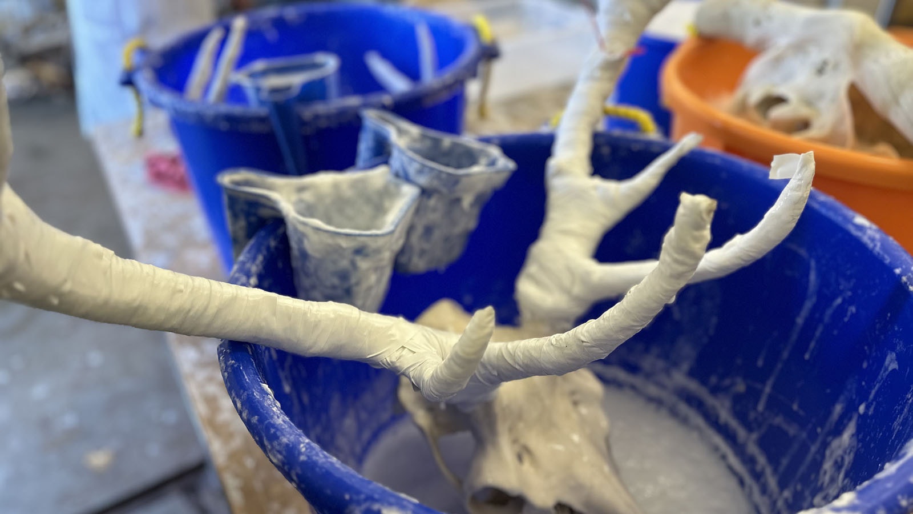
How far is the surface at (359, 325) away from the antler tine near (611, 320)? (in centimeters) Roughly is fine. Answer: Approx. 16 cm.
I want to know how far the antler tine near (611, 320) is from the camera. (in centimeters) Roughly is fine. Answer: Approx. 44 cm.
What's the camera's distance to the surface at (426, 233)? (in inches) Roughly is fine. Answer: Approx. 25 in.
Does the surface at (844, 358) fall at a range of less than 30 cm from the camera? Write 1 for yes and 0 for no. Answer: 0
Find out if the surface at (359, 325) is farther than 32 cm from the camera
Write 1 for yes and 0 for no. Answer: 1
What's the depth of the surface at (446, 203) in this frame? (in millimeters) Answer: Approx. 633 mm.
